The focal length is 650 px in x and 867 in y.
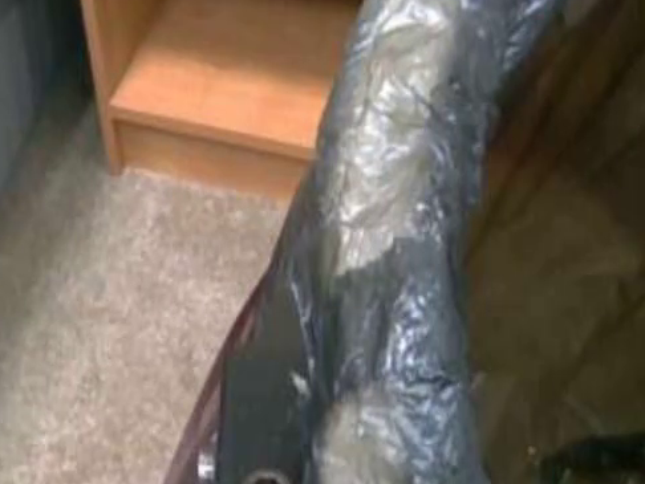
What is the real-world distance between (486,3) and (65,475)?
0.388 meters

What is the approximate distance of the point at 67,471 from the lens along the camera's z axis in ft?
1.389

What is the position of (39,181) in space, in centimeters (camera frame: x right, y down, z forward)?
(-26.3, -4.4, 57.9)

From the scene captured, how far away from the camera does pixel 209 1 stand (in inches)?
27.19

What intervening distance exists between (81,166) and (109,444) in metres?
0.240

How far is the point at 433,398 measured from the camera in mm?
99

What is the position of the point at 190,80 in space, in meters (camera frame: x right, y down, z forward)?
(-0.128, -0.116, 0.623)

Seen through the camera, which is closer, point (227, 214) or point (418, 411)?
point (418, 411)

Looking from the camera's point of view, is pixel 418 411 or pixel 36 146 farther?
pixel 36 146

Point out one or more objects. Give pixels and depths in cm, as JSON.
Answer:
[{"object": "dark bag liner", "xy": [396, 289], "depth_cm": 10.5}]

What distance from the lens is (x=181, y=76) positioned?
2.048 ft

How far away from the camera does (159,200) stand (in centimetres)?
59.5

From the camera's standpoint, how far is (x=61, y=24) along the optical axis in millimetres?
584

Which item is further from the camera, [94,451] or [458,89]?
[94,451]

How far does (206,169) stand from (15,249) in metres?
0.181

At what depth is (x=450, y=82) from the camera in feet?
0.404

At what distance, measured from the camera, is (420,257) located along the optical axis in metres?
0.107

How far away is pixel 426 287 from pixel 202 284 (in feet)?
1.491
